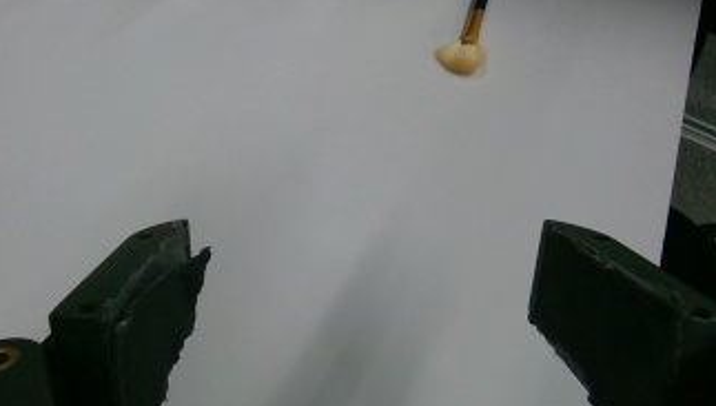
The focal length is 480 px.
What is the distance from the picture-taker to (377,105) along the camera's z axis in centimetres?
25.0

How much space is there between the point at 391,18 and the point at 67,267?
8.69 inches

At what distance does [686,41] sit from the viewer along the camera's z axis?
331mm

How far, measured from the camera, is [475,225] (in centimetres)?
21.9

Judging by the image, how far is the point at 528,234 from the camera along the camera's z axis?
0.221m

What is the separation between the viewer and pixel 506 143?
0.823 feet

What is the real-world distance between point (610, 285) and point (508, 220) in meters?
0.144

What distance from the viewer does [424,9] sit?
0.302 m

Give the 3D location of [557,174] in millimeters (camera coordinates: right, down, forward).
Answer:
(98, -14, 245)

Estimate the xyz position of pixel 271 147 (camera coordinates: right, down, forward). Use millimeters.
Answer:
(-41, -26, 223)

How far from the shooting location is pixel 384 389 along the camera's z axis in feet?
0.561

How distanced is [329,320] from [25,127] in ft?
0.529

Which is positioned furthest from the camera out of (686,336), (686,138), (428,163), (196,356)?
(686,138)

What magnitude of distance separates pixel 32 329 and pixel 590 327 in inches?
6.82

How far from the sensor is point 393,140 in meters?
0.238

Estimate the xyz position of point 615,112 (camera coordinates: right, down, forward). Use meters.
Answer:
(0.142, -0.050, 0.279)

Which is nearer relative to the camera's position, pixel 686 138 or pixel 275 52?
pixel 275 52

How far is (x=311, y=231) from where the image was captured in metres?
0.202

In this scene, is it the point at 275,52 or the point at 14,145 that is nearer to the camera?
the point at 14,145

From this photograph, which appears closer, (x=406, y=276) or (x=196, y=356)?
(x=196, y=356)

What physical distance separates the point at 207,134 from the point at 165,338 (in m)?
0.156

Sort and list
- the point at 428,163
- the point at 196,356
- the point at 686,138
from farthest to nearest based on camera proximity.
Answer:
1. the point at 686,138
2. the point at 428,163
3. the point at 196,356

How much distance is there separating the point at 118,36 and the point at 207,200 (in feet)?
0.380
